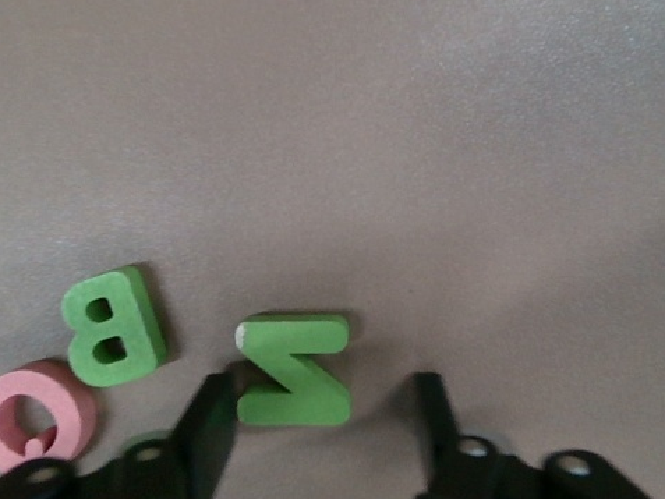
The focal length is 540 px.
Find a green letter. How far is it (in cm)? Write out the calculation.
Location: (278, 342)
Endpoints: (292, 316), (294, 424)
Size in pixels = √((294 - 292)² + (424 - 316)²) = 108 px
Physical size ≈ 3.1 cm
Depth = focal length × physical size / size in pixels = 540 × 3.1 / 108 = 15.5 cm
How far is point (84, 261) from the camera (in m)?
0.158
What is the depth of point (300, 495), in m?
0.158
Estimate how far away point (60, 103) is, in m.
0.156
